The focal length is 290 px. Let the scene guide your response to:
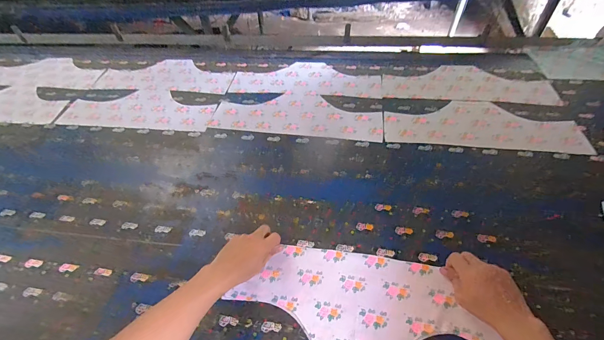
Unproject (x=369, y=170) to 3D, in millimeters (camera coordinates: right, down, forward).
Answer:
(158, 1, 668)

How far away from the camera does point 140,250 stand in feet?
1.887

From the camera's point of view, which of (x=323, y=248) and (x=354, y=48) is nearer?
(x=323, y=248)

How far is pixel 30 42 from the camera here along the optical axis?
135.8 cm

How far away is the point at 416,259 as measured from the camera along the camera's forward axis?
1.738ft

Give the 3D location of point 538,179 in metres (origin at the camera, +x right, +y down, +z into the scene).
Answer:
(0.523, 0.022, 0.633)

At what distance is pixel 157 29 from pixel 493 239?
2.130 m

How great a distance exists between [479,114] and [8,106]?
1.510m

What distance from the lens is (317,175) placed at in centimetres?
67.1

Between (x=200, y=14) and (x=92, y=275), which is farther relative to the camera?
(x=200, y=14)

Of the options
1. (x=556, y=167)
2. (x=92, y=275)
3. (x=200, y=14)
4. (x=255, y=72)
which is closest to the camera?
(x=92, y=275)

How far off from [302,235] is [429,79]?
0.641m

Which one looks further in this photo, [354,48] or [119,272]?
[354,48]

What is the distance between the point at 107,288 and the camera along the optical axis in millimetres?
532

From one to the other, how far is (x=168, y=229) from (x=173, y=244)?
0.123 ft

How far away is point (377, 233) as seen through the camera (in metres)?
0.570

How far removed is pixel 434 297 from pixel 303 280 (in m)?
0.225

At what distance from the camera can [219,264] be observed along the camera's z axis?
45.0 cm

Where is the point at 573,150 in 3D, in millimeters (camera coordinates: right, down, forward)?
(633, -45, 668)

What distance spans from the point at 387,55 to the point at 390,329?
34.23 inches

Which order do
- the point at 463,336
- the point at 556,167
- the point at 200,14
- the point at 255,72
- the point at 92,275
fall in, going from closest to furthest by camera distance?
the point at 463,336
the point at 92,275
the point at 556,167
the point at 255,72
the point at 200,14

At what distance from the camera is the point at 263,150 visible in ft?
2.391

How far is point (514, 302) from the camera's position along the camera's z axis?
0.398 meters
